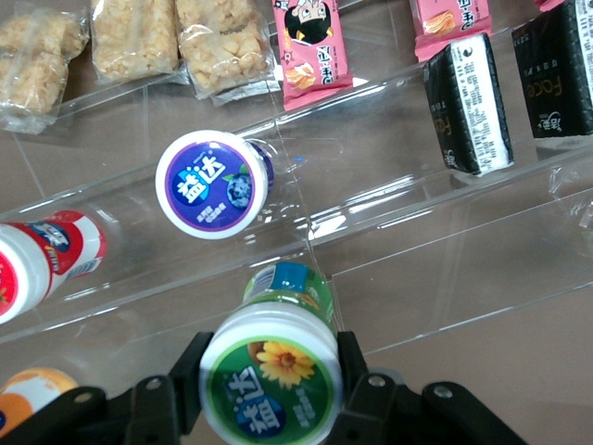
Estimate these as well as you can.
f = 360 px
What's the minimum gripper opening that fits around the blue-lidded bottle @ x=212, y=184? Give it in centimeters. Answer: 5.6 centimeters
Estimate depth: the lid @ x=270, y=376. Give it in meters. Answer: 0.125 meters
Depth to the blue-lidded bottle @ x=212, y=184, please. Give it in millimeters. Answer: 176 millimeters
